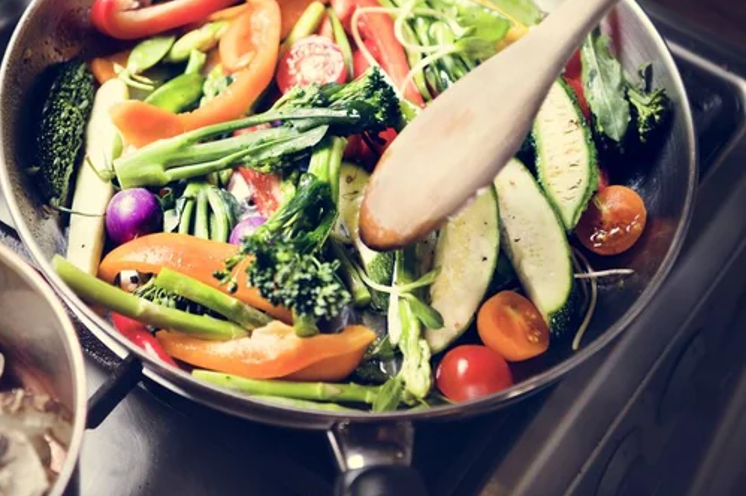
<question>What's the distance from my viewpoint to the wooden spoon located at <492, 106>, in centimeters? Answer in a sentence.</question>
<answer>From the look of it, the wooden spoon located at <492, 106> is 41.9 cm from the camera.</answer>
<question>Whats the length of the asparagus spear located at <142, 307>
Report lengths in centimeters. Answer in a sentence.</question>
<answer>End to end, the asparagus spear located at <142, 307> spans about 7.9 cm.</answer>
